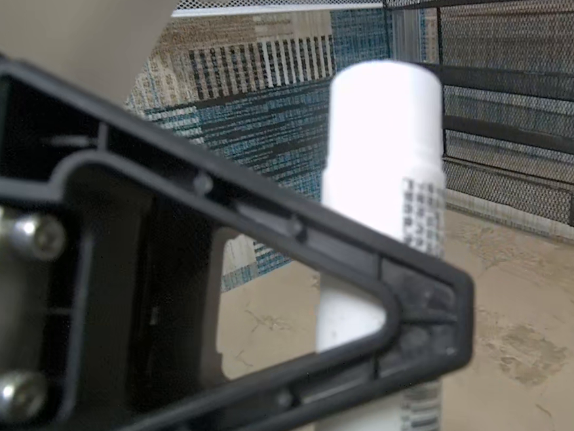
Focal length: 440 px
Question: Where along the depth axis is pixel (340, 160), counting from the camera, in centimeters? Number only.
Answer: 8.5

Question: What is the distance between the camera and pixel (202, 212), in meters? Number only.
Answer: 0.073

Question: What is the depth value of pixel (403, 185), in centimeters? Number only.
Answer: 7.8

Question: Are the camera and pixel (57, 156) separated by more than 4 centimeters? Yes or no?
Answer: Yes

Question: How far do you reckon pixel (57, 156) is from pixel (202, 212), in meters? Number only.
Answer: 0.024

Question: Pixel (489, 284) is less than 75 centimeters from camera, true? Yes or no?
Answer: Yes

